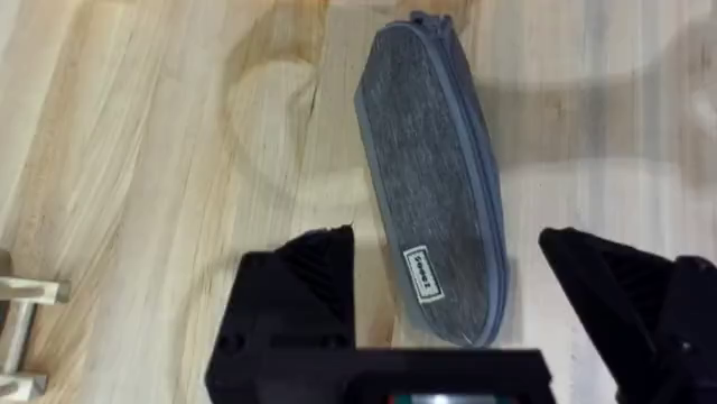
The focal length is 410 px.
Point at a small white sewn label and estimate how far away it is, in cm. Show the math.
Location: (429, 291)
Edges: (414, 248), (432, 301)
Size in the image = √((432 − 414)² + (301 − 248)²) = 56 px
Actual size ≈ 3.7 cm
Depth = focal length × actual size ÷ size in the image = 410 × 3.7 ÷ 56 = 27.1 cm
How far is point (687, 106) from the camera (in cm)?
35.1
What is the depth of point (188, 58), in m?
0.358
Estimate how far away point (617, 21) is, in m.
0.367
